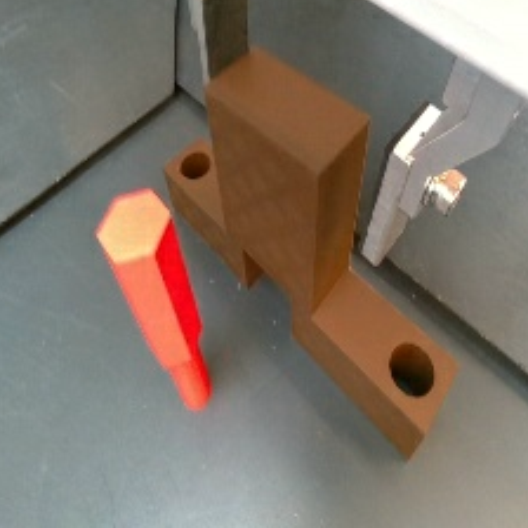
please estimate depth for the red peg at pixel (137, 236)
11.1cm

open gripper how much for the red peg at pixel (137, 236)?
2.0cm

